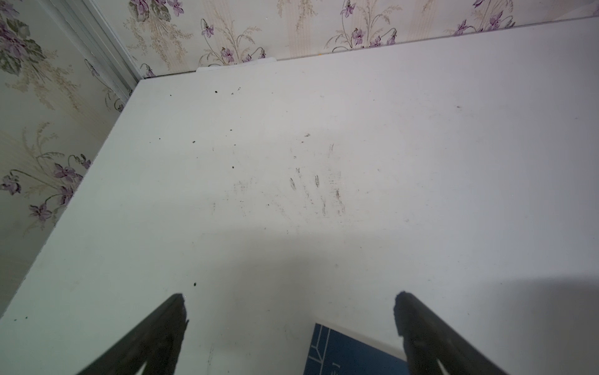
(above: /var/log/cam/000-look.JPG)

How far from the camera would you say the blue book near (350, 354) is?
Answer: 13.2 cm
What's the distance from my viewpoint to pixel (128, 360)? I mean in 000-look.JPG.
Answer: 6.3 cm
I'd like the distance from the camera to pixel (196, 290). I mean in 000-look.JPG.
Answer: 17.1 cm
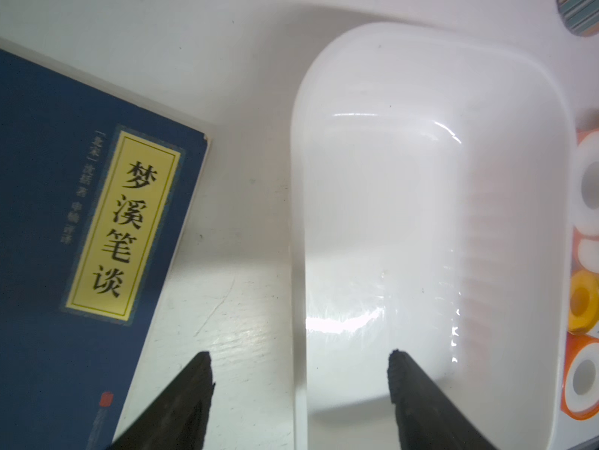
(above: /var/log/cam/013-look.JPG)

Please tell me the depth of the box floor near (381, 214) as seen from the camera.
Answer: 17.7 cm
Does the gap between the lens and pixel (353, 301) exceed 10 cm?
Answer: yes
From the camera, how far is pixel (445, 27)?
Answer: 18.2 cm
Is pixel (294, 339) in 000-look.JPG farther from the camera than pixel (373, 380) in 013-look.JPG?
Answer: no
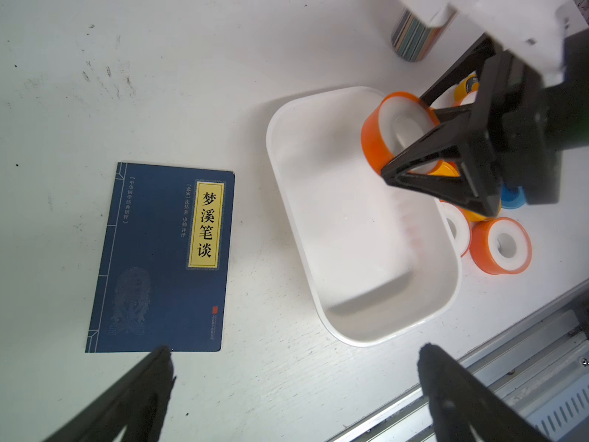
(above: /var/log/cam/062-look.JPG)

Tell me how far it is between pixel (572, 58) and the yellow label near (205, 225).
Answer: 29.8 cm
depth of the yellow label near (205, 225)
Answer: 28.1 cm
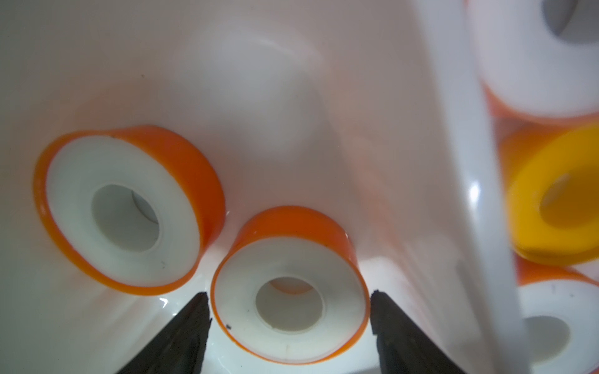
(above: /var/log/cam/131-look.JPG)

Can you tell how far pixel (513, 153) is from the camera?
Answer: 8.2 cm
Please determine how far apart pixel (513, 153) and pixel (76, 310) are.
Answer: 20.2 cm
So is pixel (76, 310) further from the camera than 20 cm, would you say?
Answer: no
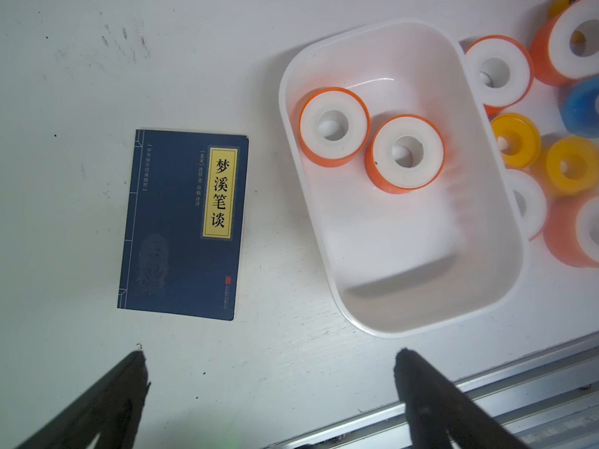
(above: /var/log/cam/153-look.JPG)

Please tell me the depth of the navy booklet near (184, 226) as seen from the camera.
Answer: 26.0 cm
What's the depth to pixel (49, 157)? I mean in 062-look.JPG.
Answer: 28.3 cm
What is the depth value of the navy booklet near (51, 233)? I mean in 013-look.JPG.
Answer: 13.3 cm
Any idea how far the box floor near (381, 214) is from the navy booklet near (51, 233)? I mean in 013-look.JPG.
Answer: 19.1 cm
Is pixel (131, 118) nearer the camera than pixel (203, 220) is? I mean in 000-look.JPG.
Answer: no
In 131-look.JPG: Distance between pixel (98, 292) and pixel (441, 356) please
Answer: 15.2 cm
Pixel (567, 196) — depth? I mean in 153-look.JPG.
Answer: 27.9 cm
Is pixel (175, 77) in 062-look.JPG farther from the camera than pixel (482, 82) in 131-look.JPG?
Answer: yes
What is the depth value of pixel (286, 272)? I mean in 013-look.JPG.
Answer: 17.0 cm
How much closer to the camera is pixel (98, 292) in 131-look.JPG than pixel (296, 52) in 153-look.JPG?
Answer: 17.7 cm
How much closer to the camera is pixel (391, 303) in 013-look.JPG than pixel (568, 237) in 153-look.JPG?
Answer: 8.2 cm
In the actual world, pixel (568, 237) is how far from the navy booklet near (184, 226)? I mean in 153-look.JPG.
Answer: 38.5 cm
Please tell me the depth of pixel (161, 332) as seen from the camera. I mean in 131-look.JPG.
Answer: 7.0 cm
